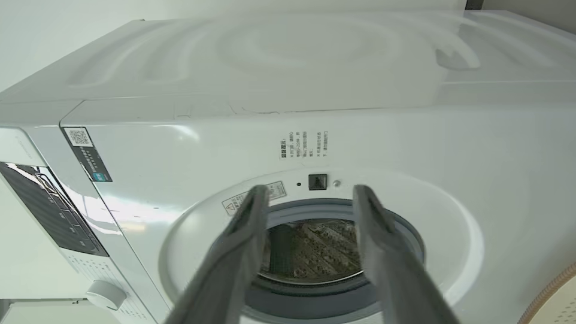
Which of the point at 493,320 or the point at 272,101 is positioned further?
the point at 493,320

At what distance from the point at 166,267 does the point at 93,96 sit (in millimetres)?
251

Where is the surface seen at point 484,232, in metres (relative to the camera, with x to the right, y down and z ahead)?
(0.266, 0.095, 0.378)

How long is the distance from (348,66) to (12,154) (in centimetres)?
38.4

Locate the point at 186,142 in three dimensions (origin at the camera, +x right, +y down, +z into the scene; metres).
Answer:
(-0.100, -0.019, 0.299)

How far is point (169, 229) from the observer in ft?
1.226

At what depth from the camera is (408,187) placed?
35.9cm

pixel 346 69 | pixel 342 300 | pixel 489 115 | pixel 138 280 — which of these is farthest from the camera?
pixel 342 300

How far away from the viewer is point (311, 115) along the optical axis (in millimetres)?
282

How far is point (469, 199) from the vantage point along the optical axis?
0.344 metres

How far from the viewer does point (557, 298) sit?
1.292 feet

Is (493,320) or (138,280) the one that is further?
(493,320)

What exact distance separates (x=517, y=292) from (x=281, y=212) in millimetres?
457

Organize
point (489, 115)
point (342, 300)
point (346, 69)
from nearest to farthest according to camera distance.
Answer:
point (489, 115) < point (346, 69) < point (342, 300)

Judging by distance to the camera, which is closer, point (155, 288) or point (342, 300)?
point (155, 288)

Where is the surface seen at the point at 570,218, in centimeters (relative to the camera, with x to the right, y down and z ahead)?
(38.9, 7.7, 37.1)

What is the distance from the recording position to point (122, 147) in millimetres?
303

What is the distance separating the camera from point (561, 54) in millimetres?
395

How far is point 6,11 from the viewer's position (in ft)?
2.415

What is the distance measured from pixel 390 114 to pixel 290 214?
0.182 meters

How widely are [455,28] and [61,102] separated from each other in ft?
2.044

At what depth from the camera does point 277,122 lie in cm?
28.6

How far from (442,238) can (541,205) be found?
0.131 meters
